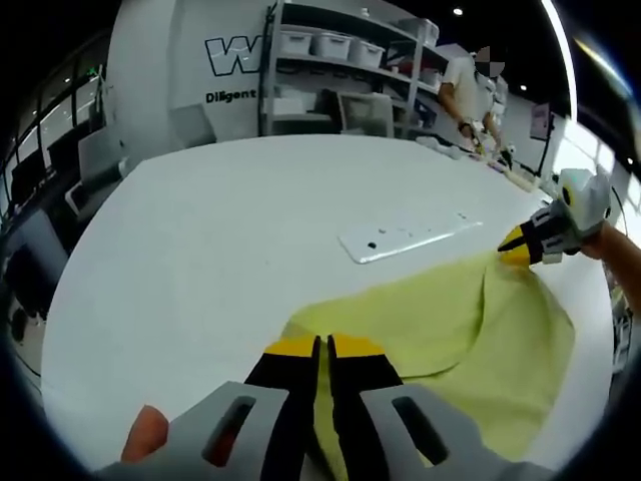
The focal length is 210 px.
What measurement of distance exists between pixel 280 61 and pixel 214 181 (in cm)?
189.7

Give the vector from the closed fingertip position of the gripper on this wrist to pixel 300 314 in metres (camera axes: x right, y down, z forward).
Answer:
(-0.017, 0.009, 0.038)

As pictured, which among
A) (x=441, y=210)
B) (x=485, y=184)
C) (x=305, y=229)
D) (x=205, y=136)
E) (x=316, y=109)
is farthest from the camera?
(x=316, y=109)

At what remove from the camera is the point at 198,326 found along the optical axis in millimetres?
142

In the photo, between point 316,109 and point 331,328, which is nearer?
point 331,328

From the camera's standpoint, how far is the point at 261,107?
1.86m

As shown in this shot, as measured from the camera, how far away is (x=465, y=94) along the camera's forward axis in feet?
2.83

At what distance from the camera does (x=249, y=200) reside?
11.82 inches

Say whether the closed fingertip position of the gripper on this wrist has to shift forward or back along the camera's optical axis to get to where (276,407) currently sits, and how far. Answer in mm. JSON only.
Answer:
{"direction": "back", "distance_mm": 75}

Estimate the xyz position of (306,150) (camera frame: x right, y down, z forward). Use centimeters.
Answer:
(-4.9, -23.5, 52.6)

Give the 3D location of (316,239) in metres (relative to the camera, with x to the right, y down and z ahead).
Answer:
(-0.010, 0.000, 0.244)

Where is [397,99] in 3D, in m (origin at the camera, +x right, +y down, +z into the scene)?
(0.986, -1.927, 2.343)

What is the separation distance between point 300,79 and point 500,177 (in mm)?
2107

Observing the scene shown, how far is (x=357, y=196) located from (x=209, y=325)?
0.28 meters

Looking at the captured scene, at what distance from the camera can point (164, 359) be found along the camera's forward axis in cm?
11.1

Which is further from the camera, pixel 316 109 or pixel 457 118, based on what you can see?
pixel 316 109

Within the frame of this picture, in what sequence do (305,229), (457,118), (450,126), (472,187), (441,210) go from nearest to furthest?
(305,229)
(441,210)
(472,187)
(457,118)
(450,126)

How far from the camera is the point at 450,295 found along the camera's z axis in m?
0.18

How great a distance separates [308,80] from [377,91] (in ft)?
3.10

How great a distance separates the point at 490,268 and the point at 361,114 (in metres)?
1.28

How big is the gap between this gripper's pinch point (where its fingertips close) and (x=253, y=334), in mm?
62

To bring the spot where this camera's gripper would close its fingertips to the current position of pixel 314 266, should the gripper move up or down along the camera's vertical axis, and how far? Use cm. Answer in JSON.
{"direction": "up", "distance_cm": 2.4}

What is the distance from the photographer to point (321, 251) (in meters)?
0.23

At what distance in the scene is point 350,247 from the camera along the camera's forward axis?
0.24m

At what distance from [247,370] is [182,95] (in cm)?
237.5

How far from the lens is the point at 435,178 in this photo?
18.76 inches

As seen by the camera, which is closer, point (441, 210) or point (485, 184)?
point (441, 210)
